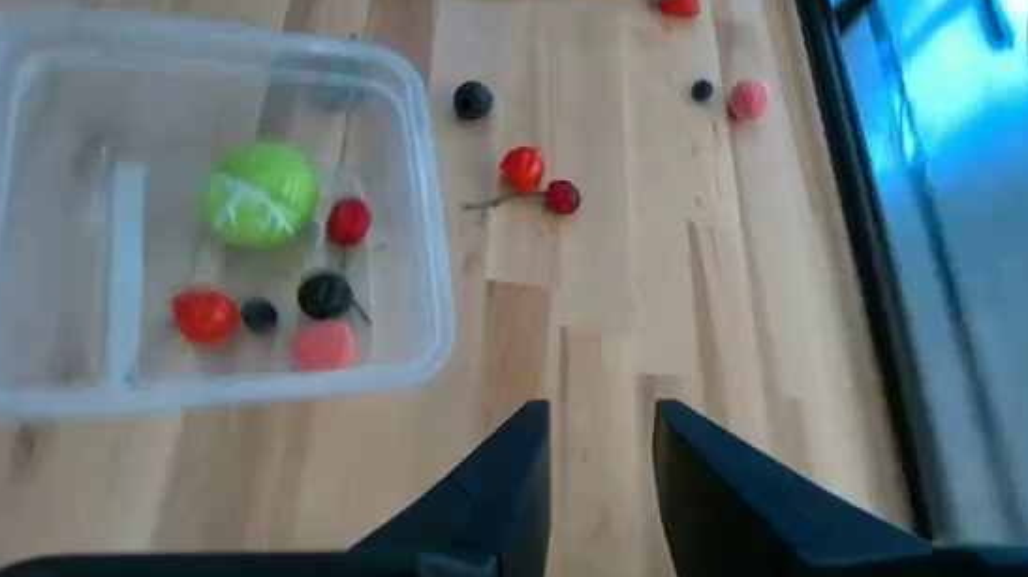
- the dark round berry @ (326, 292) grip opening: 24 millimeters
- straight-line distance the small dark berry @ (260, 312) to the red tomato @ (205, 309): 24 millimeters
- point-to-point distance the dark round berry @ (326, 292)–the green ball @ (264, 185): 54 millimeters
